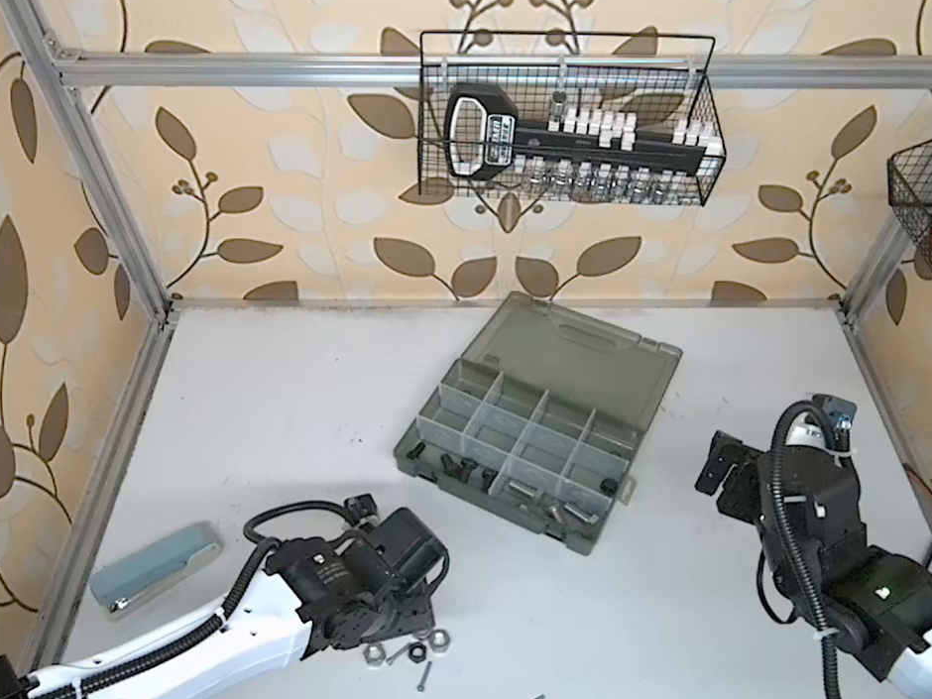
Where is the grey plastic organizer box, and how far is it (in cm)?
(539, 417), 106.9 cm
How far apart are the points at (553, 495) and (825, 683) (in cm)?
48.4
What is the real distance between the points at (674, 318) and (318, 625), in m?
0.863
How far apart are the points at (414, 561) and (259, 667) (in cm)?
16.4
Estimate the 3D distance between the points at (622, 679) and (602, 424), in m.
0.349
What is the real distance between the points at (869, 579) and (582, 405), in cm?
52.0
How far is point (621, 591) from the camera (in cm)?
92.1
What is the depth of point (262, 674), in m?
0.533
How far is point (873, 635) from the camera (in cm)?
52.5
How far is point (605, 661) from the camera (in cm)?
87.4
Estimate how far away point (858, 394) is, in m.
1.117
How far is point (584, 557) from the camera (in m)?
0.939
